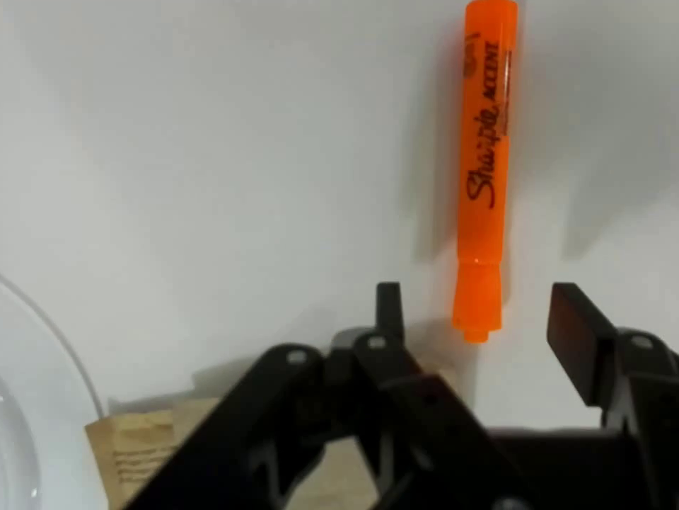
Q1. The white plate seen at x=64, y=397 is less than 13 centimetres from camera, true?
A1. no

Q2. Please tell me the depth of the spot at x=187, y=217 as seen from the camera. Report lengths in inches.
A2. Around 7.9 inches.

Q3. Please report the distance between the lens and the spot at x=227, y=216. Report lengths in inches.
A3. I'd estimate 7.9 inches.

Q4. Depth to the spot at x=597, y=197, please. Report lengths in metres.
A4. It's roughly 0.198 metres from the lens.

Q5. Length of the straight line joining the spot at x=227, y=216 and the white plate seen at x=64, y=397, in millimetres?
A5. ~91 millimetres

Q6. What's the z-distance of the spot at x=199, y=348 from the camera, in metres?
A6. 0.205 metres or so.

